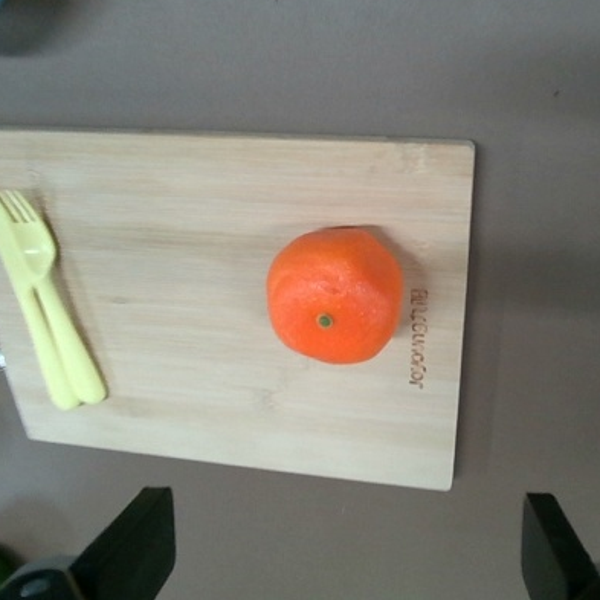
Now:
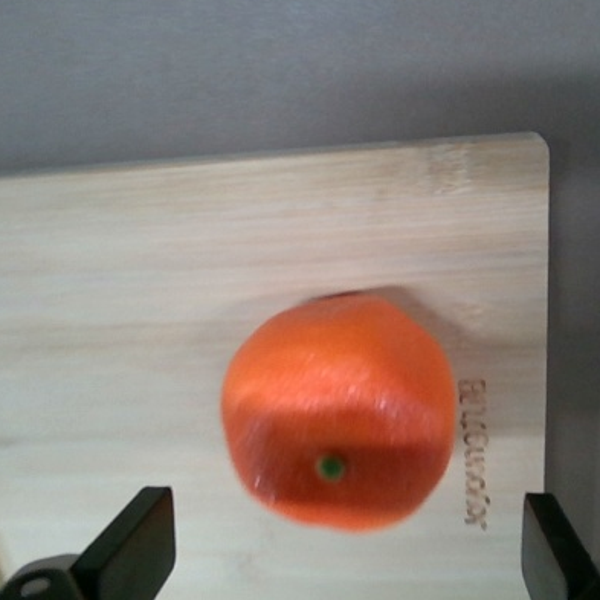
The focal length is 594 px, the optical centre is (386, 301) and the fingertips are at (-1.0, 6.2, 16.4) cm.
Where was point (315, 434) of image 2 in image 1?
[318, 302]
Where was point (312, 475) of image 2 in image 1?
[314, 324]
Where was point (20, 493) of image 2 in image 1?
[127, 335]
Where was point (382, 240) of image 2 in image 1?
[370, 196]
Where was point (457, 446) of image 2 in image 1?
[407, 330]
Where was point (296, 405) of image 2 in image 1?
[309, 285]
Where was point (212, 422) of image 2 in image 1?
[256, 299]
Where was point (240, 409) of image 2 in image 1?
[277, 285]
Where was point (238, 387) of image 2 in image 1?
[277, 273]
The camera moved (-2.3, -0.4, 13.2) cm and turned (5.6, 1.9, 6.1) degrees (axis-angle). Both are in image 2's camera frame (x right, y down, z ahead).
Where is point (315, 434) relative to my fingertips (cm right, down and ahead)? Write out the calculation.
In image 1: (318, 302)
Lens distortion: small
Corrected for the turn = (318, 302) rotated by (-5.6, -1.9, -6.1) degrees = (301, 369)
Parallax in y = 369 - 434 = -65 px
Pixels from centre = 369 - 301 = 68 px
Depth = (focal length * move down - pixels from centre * move ahead) / parallax = (594 * (-0.4) - 68 * 13.2) / (-65) = (-237.6 - 897.6) / (-65) = -1135.2 / (-65) = 17.5 cm
Right of the camera = (x - centre x) * depth / focal length = (315 - 386) * 17.5 / 594 = -2.1 cm
Down from the camera = (y - centre y) * depth / focal length = (434 - 301) * 17.5 / 594 = 3.9 cm
Offset = (right, down, depth) - fingertips = (-2.1, 3.9, 17.5) - (-1.0, 6.2, 16.4) = (-1.1, -2.3, 1.1) cm
Between the fingers? no
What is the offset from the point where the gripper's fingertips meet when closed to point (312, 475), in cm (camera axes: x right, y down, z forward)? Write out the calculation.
In image 1: (314, 324)
Lens distortion: small
Corrected for the turn = (314, 324) rotated by (-5.6, -1.9, -6.1) degrees = (299, 391)
Parallax in y = 391 - 475 = -84 px
Pixels from centre = 391 - 301 = 90 px
Depth = (focal length * move down - pixels from centre * move ahead) / parallax = (594 * (-0.4) - 90 * 13.2) / (-84) = (-237.6 - 1188) / (-84) = -1425.6 / (-84) = 17.0 cm
Right of the camera = (x - centre x) * depth / focal length = (312 - 386) * 17.0 / 594 = -2.1 cm
Down from the camera = (y - centre y) * depth / focal length = (475 - 301) * 17.0 / 594 = 5.0 cm
Offset = (right, down, depth) - fingertips = (-2.1, 5.0, 17.0) - (-1.0, 6.2, 16.4) = (-1.1, -1.2, 0.6) cm
Between the fingers? maybe
